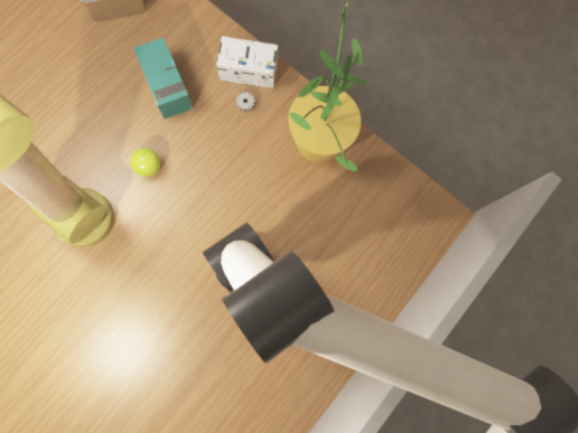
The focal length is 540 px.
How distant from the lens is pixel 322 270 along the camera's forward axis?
1.138 m

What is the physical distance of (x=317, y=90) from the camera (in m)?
1.074

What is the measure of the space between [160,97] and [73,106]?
0.701 ft

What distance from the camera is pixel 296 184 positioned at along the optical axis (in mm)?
1170

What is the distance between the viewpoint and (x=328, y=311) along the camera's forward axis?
0.590 metres

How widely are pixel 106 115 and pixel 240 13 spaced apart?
1.025m

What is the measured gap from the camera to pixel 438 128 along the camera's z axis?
197.3cm

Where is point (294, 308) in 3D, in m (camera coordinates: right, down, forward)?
(0.006, 0.096, 0.570)

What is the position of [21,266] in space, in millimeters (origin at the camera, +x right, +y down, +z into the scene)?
(-534, 101, 1120)

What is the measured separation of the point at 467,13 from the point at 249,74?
128.8 cm

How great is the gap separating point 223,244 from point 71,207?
277 mm

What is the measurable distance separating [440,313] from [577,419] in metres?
0.234

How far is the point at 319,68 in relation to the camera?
2.000 metres

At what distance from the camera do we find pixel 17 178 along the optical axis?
774 mm

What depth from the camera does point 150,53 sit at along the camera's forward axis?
1131 millimetres

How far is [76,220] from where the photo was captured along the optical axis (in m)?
0.994

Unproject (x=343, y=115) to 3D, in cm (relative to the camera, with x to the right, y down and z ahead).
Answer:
(10.7, -19.8, 106.6)
